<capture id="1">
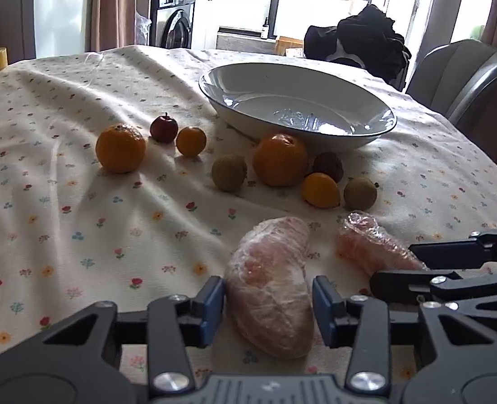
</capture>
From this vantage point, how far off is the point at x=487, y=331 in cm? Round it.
7 cm
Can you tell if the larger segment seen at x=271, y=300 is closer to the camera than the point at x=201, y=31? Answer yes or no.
yes
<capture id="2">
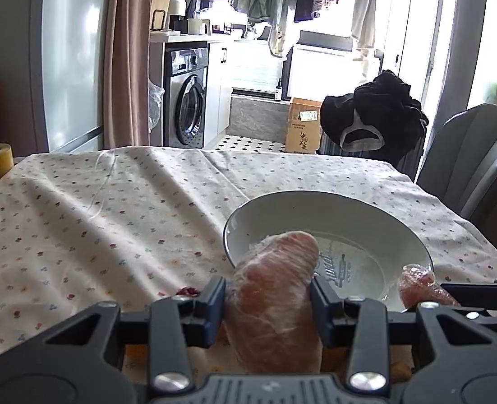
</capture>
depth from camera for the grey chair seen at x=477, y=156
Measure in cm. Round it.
91 cm
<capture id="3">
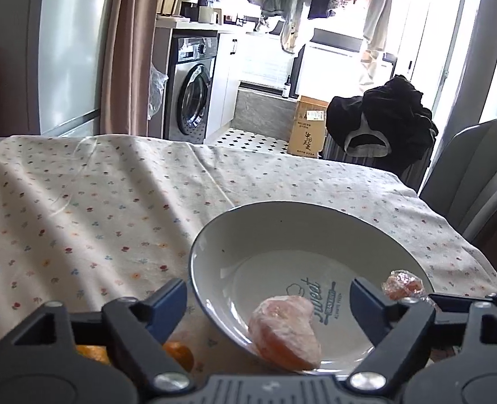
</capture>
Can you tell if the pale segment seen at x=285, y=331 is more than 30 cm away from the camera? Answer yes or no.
no
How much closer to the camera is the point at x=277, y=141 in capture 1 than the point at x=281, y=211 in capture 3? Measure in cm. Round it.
10 cm
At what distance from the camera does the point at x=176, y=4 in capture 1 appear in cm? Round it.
169 cm
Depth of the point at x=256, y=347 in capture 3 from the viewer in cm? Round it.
19 cm
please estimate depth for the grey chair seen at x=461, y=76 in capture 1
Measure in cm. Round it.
92 cm
